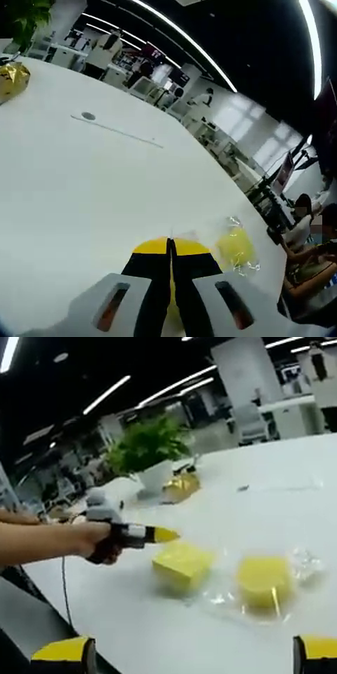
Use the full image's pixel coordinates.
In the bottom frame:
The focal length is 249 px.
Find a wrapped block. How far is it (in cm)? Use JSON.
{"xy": [263, 580], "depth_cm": 32.5}
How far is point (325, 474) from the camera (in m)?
0.618
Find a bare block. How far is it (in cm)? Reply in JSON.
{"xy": [182, 565], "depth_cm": 43.2}
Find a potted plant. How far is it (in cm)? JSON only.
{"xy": [150, 442], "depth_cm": 93.7}
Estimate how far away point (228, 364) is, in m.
4.686
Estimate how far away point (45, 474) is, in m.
4.731
